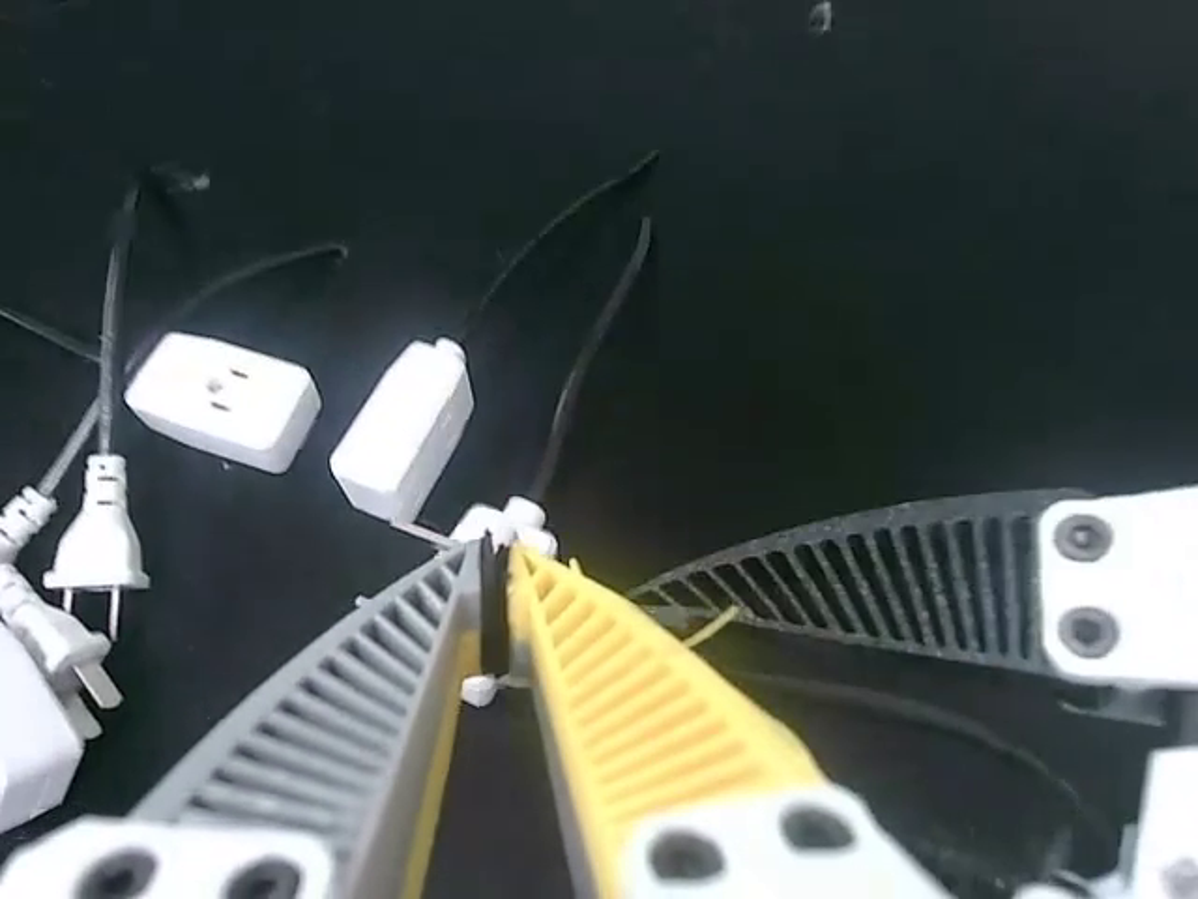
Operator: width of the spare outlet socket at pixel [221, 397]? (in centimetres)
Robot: Around 3.3cm, I'd say.
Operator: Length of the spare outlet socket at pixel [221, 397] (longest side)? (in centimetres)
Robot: I'd say 5.3cm.
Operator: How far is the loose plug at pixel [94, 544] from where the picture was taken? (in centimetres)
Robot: Roughly 23.5cm from the viewpoint.
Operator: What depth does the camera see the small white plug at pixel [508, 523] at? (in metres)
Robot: The camera is 0.241m from the small white plug at pixel [508, 523].
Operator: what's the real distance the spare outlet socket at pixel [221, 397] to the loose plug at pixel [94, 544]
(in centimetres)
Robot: They're about 5.3cm apart.
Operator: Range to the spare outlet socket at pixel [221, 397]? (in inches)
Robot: The spare outlet socket at pixel [221, 397] sits about 10.0in away.
